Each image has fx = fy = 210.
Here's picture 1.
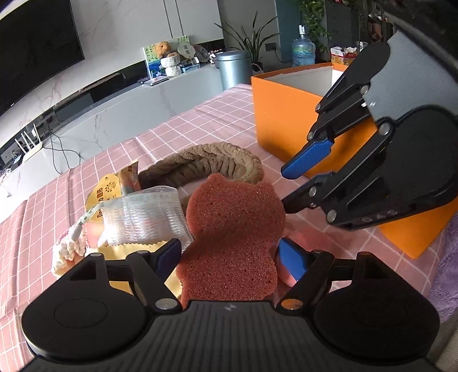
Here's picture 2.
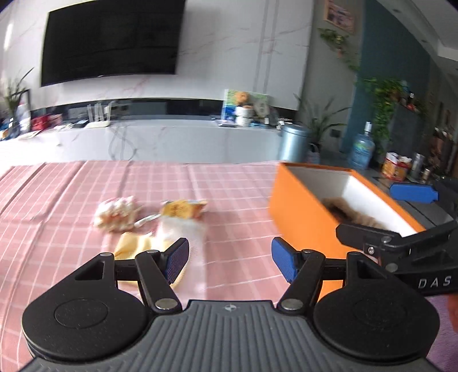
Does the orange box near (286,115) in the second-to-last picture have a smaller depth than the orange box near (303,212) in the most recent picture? yes
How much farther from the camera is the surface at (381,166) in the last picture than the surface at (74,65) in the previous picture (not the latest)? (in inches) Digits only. 50.2
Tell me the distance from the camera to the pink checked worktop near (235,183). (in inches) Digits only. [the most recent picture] 21.7
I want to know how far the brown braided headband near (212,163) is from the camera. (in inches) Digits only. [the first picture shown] 10.4
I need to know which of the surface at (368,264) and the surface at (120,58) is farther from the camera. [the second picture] surface at (120,58)
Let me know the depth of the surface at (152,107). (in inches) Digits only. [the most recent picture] 61.2
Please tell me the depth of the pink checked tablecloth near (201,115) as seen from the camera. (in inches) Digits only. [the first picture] 18.0
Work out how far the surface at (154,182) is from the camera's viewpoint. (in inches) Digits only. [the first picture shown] 10.7
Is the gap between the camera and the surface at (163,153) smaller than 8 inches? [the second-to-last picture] no
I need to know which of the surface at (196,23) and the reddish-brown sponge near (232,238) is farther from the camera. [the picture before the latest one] surface at (196,23)
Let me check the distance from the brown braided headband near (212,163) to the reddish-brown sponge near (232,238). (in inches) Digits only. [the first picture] 5.9
